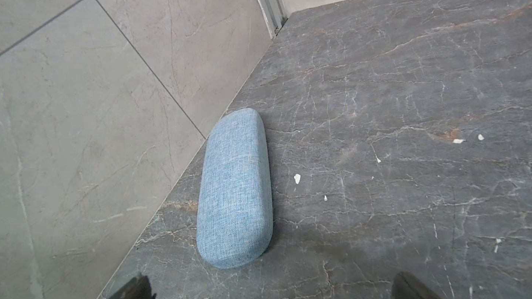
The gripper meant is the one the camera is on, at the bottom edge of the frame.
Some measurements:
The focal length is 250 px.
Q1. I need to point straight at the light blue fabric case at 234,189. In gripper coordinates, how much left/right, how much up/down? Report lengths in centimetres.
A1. 3.0 cm to the left, 2.9 cm down.

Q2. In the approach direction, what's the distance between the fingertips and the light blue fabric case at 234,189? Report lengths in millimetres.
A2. About 105 mm.

